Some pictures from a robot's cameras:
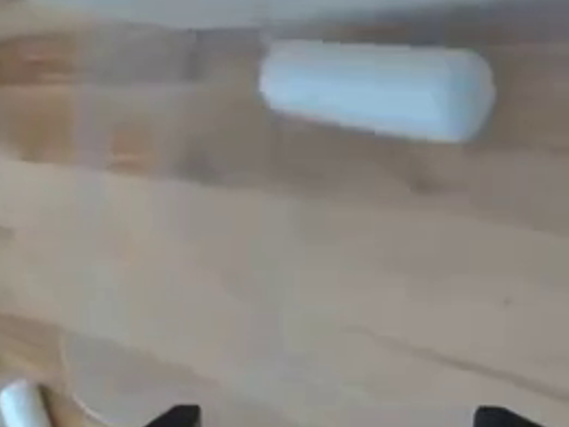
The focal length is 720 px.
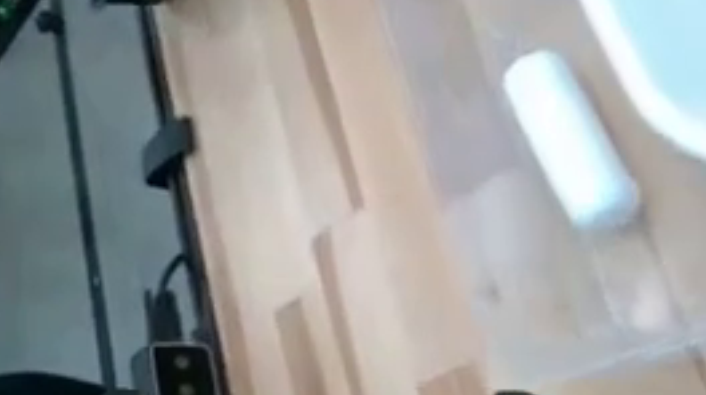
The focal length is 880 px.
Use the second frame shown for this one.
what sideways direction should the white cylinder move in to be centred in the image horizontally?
left
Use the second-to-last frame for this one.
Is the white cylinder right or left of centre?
right
